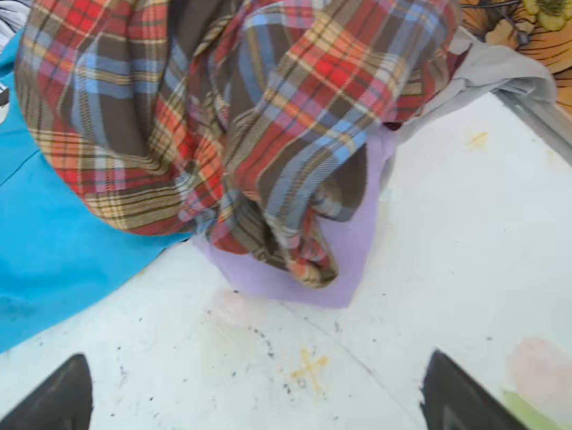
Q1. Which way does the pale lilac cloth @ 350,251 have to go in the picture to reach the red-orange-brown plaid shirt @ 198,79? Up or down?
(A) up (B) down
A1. A

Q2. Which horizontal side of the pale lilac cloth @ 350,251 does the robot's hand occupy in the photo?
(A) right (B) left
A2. B

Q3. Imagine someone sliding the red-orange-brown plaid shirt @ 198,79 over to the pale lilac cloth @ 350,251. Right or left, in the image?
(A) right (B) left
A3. A

